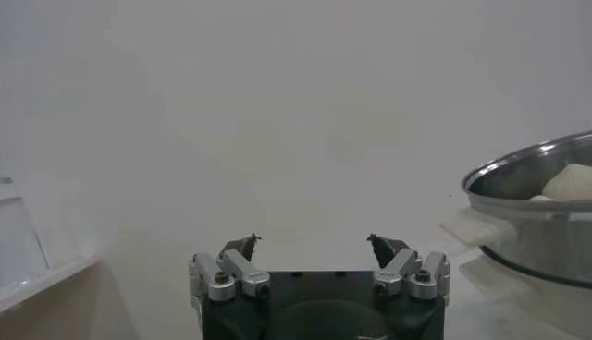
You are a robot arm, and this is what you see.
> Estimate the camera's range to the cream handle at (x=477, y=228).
About 291mm.
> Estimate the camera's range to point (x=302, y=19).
About 598mm.
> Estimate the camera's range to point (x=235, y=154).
About 629mm.
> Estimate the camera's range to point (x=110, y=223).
About 640mm.
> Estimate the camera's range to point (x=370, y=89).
About 619mm.
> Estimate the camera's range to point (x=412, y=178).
About 648mm.
